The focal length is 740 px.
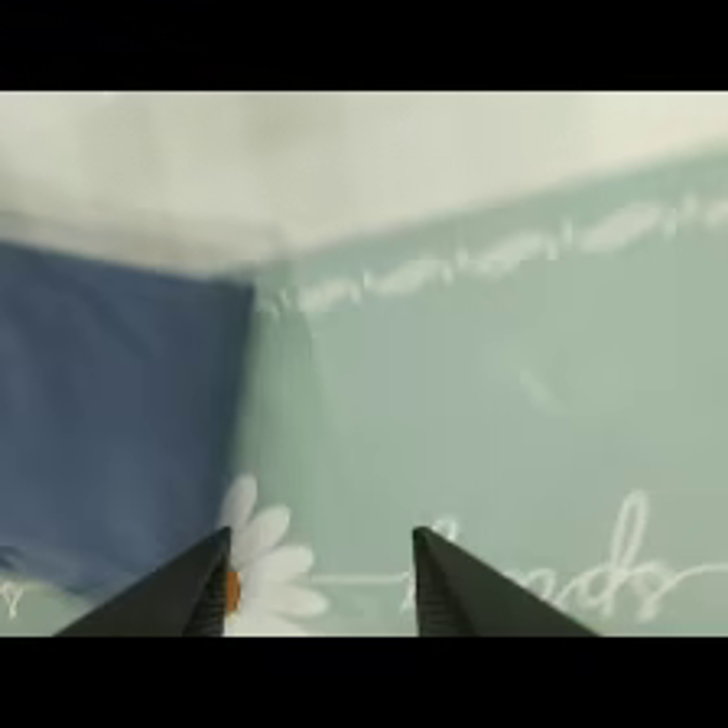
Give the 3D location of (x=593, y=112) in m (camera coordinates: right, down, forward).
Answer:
(0.087, -0.092, 0.236)

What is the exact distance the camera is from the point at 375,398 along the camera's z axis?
0.942 feet

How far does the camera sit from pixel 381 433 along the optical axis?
28.9 cm

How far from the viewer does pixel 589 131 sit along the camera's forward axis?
0.778 ft

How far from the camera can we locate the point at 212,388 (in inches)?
12.54

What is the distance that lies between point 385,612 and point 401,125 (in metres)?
0.191

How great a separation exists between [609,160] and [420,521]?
0.473 ft

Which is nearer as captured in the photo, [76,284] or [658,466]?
[658,466]

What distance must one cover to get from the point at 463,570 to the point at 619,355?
0.387 feet

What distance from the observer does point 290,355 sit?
0.986 feet

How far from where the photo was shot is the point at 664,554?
0.826 feet

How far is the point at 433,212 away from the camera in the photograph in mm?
264

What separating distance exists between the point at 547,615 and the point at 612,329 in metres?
0.134

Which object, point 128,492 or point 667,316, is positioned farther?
point 128,492

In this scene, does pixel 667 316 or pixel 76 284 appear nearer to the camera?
pixel 667 316

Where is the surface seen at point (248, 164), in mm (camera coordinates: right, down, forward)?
(-27, -95, 293)

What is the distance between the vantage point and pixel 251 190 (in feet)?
0.966

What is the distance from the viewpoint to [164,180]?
311mm

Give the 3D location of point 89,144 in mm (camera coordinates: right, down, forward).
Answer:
(-98, -113, 324)

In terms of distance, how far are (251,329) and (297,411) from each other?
1.51 inches

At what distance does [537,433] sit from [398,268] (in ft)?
0.256
